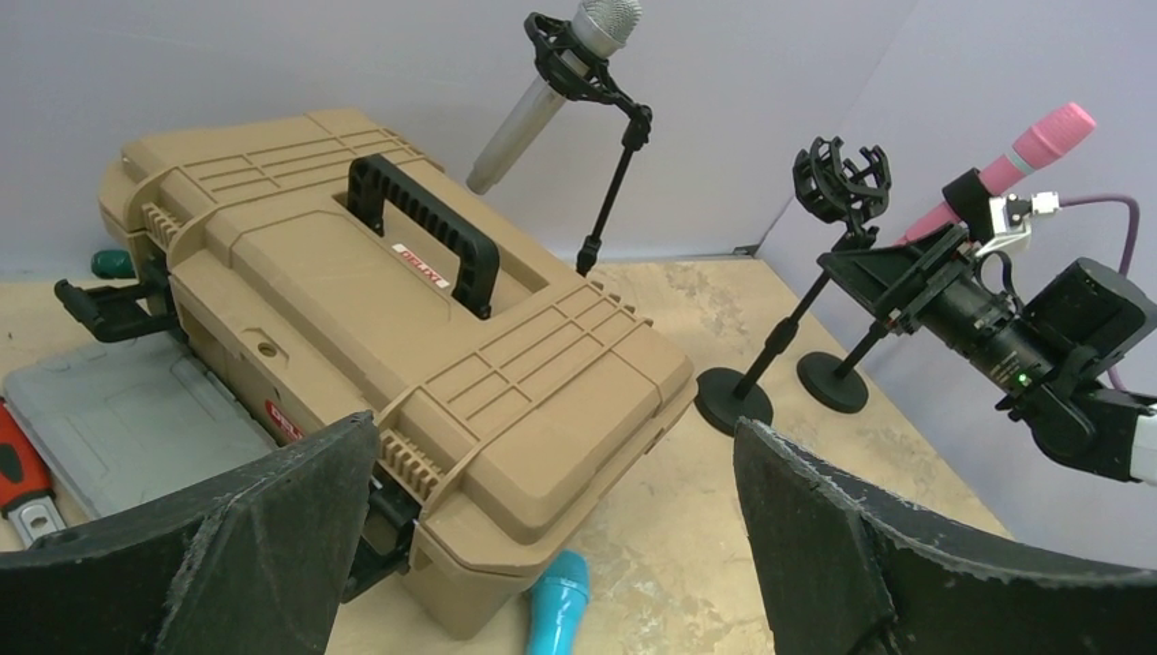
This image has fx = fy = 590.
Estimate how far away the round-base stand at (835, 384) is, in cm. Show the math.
Actual span ≈ 10.8 cm
Endpoints: (801, 357), (863, 407)
Span in the image = sqrt((863 - 801)^2 + (407 - 357)^2) = 80 px
Depth = focal length * actual span / span in the image = 590 * 10.8 / 80 = 79.7 cm
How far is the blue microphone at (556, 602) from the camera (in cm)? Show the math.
Actual span ≈ 4.4 cm
Endpoints: (532, 601), (586, 605)
Span in the image = sqrt((586 - 532)^2 + (605 - 601)^2) = 54 px
Depth = focal length * actual span / span in the image = 590 * 4.4 / 54 = 48.1 cm
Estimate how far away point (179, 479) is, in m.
0.428
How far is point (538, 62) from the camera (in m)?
0.491
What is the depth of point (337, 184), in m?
0.465
